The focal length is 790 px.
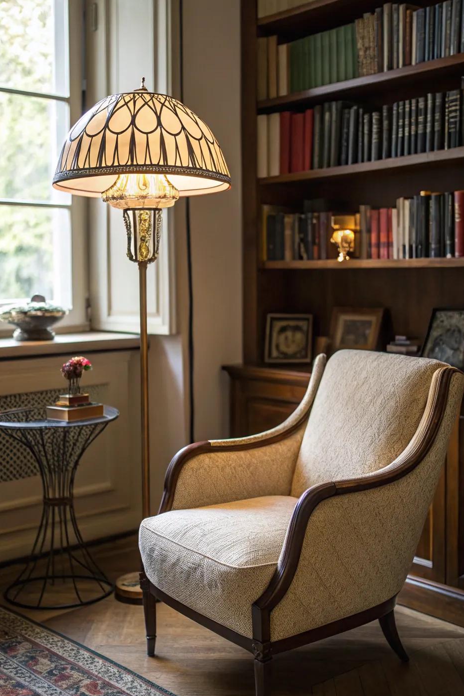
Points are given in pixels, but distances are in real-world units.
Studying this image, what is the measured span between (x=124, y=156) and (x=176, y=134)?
7.0 inches

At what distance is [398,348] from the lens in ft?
10.1

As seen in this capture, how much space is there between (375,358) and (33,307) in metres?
1.45

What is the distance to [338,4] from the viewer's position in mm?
3079

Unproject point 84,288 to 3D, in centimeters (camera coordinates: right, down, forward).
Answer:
(-68, -28, 365)

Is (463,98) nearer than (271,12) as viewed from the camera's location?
Yes

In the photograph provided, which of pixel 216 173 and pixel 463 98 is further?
pixel 463 98

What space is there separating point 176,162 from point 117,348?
1308 mm

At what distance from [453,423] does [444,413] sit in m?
0.06

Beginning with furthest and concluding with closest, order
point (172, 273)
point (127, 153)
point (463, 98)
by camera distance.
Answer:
point (172, 273), point (463, 98), point (127, 153)

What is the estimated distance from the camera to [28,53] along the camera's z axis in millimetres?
3406

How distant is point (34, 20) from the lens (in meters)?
3.41

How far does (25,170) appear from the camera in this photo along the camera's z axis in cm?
342

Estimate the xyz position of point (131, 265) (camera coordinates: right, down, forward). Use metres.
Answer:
(-0.44, -0.36, 3.45)

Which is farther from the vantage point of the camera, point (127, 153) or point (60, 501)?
point (60, 501)

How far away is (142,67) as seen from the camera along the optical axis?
10.8ft

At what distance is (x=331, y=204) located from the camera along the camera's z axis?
335 cm

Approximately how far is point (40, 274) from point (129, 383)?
0.64 meters

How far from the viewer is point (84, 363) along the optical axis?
282 cm

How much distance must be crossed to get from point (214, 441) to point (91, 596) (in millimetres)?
830

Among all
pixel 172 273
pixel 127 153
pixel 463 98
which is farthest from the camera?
pixel 172 273

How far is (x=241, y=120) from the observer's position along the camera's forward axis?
3432mm

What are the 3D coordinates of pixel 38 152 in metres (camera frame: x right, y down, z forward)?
(-0.85, -0.86, 3.47)
